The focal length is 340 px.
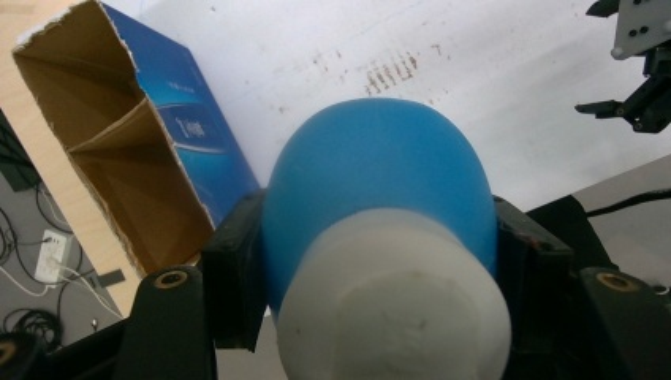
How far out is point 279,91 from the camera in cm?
44.3

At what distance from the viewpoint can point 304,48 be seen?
1.416 feet

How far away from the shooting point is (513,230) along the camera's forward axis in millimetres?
81

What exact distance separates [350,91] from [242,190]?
18.2 centimetres

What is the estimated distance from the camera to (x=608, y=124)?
436 millimetres

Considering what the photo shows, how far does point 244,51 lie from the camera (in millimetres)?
439

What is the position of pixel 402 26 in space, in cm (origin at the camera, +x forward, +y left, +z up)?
(41.9, -8.2, 20.2)

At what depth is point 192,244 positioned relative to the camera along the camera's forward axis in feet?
1.37

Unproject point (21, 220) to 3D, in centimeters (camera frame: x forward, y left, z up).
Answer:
(124.4, 114.7, -10.8)

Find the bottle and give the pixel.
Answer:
(380, 190)

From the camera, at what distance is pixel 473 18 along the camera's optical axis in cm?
41.5

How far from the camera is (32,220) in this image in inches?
48.83

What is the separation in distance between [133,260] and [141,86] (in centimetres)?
16.4

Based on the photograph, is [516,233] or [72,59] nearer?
[516,233]

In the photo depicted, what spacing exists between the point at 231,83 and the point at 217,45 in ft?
0.17

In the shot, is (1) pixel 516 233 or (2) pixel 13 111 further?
(2) pixel 13 111

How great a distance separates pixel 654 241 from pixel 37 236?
6.664 feet

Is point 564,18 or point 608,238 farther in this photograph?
point 608,238
